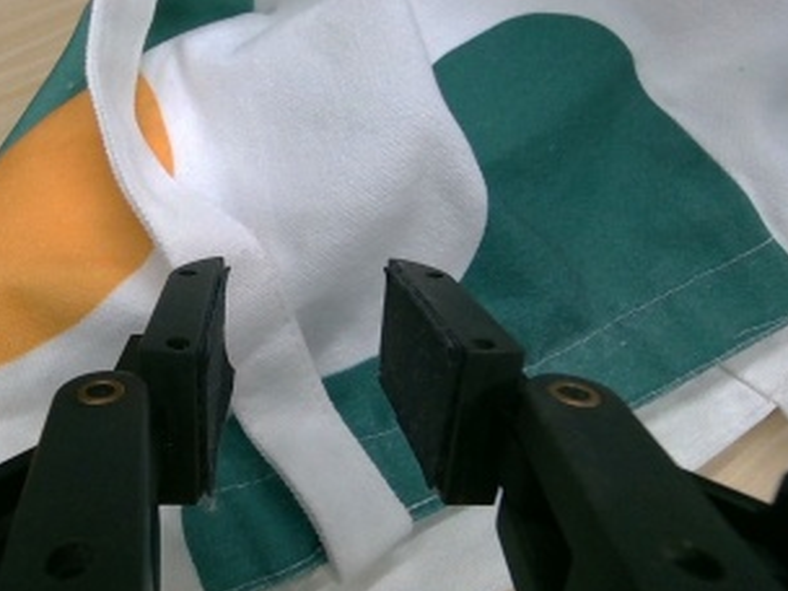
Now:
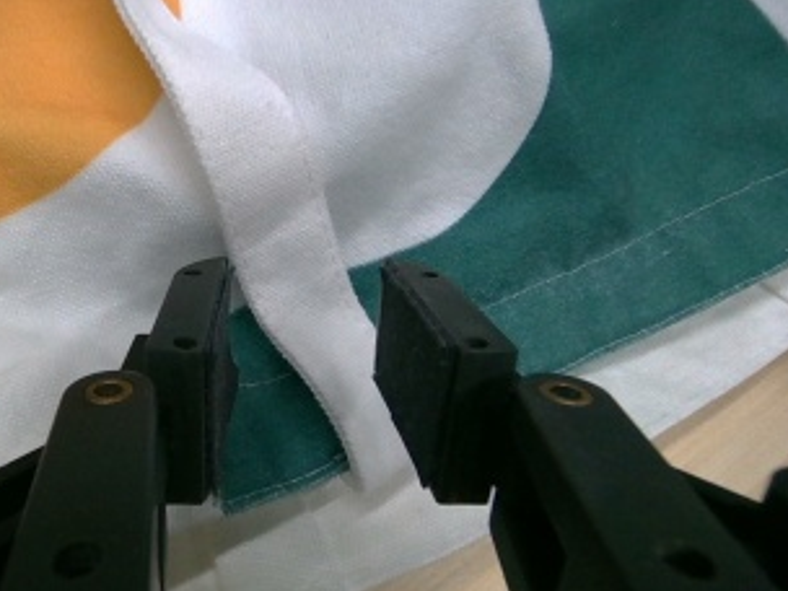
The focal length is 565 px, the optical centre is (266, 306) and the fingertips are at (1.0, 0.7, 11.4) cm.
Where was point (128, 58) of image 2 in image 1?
[128, 210]
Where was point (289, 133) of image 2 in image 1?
[262, 273]
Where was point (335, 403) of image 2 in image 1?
[312, 501]
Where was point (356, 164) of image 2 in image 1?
[323, 291]
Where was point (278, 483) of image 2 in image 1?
[264, 576]
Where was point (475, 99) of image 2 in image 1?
[425, 228]
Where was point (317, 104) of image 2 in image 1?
[287, 244]
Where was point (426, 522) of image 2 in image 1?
out of view
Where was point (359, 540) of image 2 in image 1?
out of view
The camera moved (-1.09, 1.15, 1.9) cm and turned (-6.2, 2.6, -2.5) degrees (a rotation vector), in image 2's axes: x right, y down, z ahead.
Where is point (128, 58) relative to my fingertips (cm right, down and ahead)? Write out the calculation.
Match in image 1: (128, 210)
Lens distortion: small
With the camera's turn undone = (128, 210) rotated by (6.2, -2.6, 2.5) degrees = (102, 137)
Disparity in y = 137 − 58 = 79 px
Pixels from centre = 137 − 306 = -169 px
Depth = (focal length × move down − pixels from centre × move ahead) / disparity = (565 × 1.15 − (-169) × 1.9) / 79 = (649.75 − (-321.1)) / 79 = 970.85 / 79 = 12.3 cm
Right of the camera = (x − centre x) × depth / focal length = (128 − 266) × 12.3 / 565 = -3.0 cm
Down from the camera = (y − centre y) × depth / focal length = (58 − 306) × 12.3 / 565 = -5.4 cm
From the fingertips = (right, down, depth) − fingertips = (-3.0, -5.4, 12.3) − (1.0, 0.7, 11.4) = (-4.0, -6.1, 0.9) cm
Between the fingers? no
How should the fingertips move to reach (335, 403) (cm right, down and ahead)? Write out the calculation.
Match in image 1: (312, 501)
Lens distortion: small
With the camera's turn undone = (312, 501) rotated by (6.2, -2.6, 2.5) degrees = (278, 436)
Disparity in x = 278 − 335 = -57 px
Pixels from centre = 278 − 266 = 12 px
Depth = (focal length × move right − pixels from centre × move ahead) / disparity = (565 × (-1.09) − 12 × 1.9) / (-57) = (-615.85 − 22.8) / (-57) = -638.65 / (-57) = 11.2 cm
Right of the camera = (x − centre x) × depth / focal length = (335 − 266) × 11.2 / 565 = 1.4 cm
Down from the camera = (y − centre y) × depth / focal length = (403 − 306) × 11.2 / 565 = 1.9 cm
From the fingertips = (right, down, depth) − fingertips = (1.4, 1.9, 11.2) − (1.0, 0.7, 11.4) = (0.4, 1.2, -0.2) cm
Between the fingers? maybe
